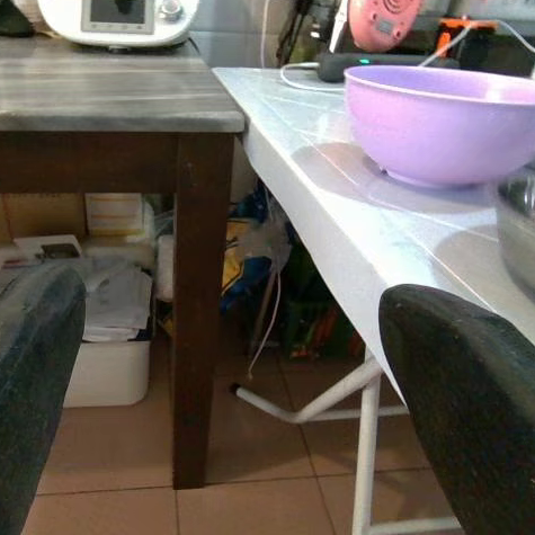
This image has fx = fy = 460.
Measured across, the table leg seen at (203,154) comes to 6.0 cm.
